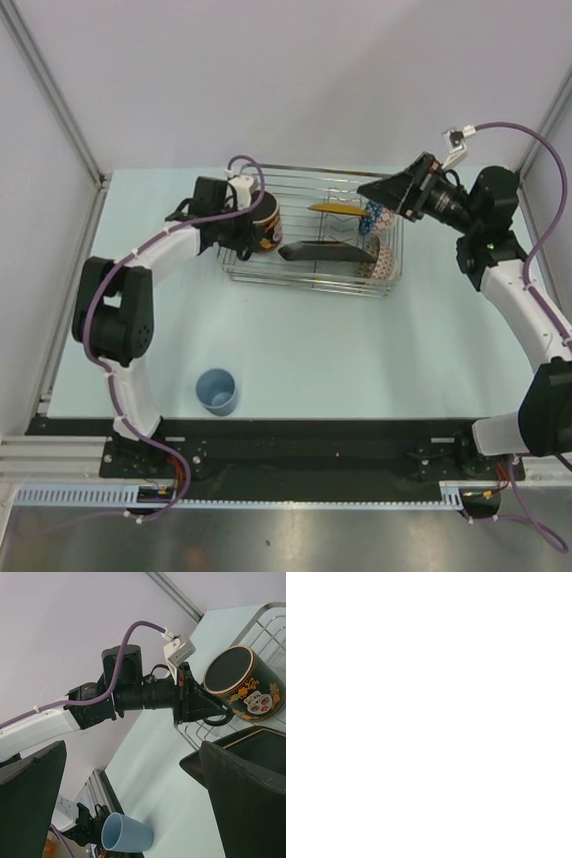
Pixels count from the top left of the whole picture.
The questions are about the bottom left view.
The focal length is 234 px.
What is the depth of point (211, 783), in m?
0.130
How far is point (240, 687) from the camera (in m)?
0.382
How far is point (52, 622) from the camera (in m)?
0.733
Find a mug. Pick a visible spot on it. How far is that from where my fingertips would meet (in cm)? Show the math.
Where the fingertips would meet: at (133, 742), depth ≈ 14.9 cm
Mug: at (248, 688), depth ≈ 38.4 cm
Forward = object depth - fingertip depth = 38.4 - 14.9 = 23.5 cm
Right of the fingertips ≈ 19.0 cm
Down from the fingertips ≈ -6.3 cm
Straight-line distance = √(forward² + right² + down²) = √(23.5² + 19.0² + (-6.3)²) = 30.9 cm
